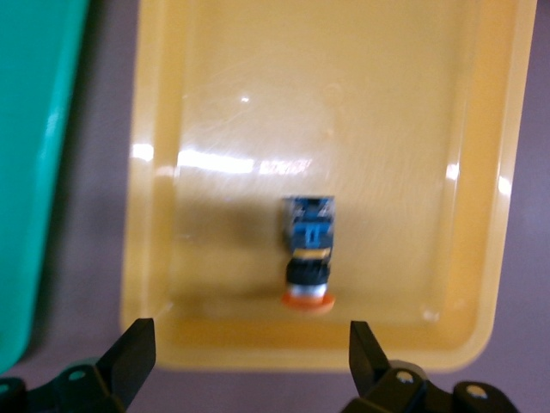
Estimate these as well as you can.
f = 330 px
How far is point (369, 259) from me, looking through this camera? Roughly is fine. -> The range from the camera to point (369, 259) is 260 millimeters.
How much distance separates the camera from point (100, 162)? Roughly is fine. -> In camera coordinates, point (100, 162) has a depth of 229 millimeters.
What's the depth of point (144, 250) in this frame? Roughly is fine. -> Point (144, 250) lies at roughly 212 millimeters from the camera.
